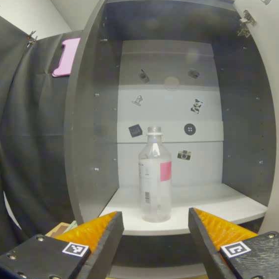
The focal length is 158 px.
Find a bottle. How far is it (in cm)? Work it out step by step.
Position in the image: (155, 176)
Opposite edges: (139, 174), (171, 174)
Size in pixels = 171 - 139 = 32 px
True size ≈ 6.0 cm
Distance from the camera = focal length × true size / size in pixels = 158 × 6.0 / 32 = 29.6 cm
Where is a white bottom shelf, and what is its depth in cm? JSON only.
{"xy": [225, 203], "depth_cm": 33.5}
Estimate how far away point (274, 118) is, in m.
0.258
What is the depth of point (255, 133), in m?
0.337
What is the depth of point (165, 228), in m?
0.241
